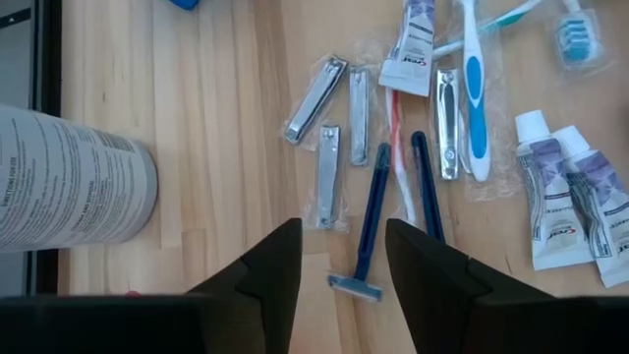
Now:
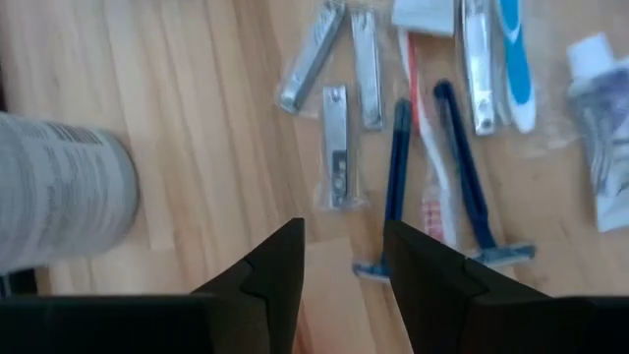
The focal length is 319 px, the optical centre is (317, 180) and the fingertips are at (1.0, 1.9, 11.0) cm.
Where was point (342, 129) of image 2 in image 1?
[333, 162]
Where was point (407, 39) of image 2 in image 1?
[392, 96]
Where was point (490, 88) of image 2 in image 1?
[455, 142]
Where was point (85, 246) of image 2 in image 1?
[108, 235]
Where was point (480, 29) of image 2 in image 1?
[450, 95]
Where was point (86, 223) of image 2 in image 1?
[113, 216]
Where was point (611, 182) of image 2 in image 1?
[543, 229]
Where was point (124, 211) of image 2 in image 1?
[144, 209]
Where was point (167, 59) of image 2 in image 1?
[198, 89]
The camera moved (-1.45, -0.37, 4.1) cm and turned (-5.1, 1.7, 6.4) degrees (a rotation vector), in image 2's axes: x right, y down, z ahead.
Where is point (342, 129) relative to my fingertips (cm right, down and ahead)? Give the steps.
Same point in image 1: (333, 162)
Lens distortion: small
Without the rotation = (333, 162) rotated by (5.1, -1.7, -6.4) degrees = (320, 132)
Shift in x = 320 - 342 = -22 px
Pixels from centre = 320 - 317 = 3 px
Depth = (focal length × move right - pixels from centre × move ahead) / shift = (319 × (-1.45) - 3 × 4.1) / (-22) = (-462.55 - 12.3) / (-22) = -474.85 / (-22) = 21.6 cm
Right of the camera = (x - centre x) × depth / focal length = (342 - 317) × 21.6 / 319 = 1.7 cm
Down from the camera = (y - centre y) × depth / focal length = (129 - 180) × 21.6 / 319 = -3.5 cm
From the fingertips = (right, down, depth) - fingertips = (1.7, -3.5, 21.6) - (1.0, 1.9, 11.0) = (0.7, -5.4, 10.6) cm
Would closing now pinch that exact spot? no
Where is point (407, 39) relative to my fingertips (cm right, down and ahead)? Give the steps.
Same point in image 1: (392, 96)
Lens distortion: small
Without the rotation = (392, 96) rotated by (5.1, -1.7, -6.4) degrees = (372, 58)
Shift in x = 372 - 407 = -35 px
Pixels from centre = 372 - 317 = 55 px
Depth = (focal length × move right - pixels from centre × move ahead) / shift = (319 × (-1.45) - 55 × 4.1) / (-35) = (-462.55 - 225.5) / (-35) = -688.05 / (-35) = 19.7 cm
Right of the camera = (x - centre x) × depth / focal length = (407 - 317) × 19.7 / 319 = 5.6 cm
Down from the camera = (y - centre y) × depth / focal length = (39 - 180) × 19.7 / 319 = -8.7 cm
From the fingertips = (right, down, depth) - fingertips = (5.6, -8.7, 19.7) - (1.0, 1.9, 11.0) = (4.6, -10.6, 8.7) cm
Would closing now pinch that exact spot? no
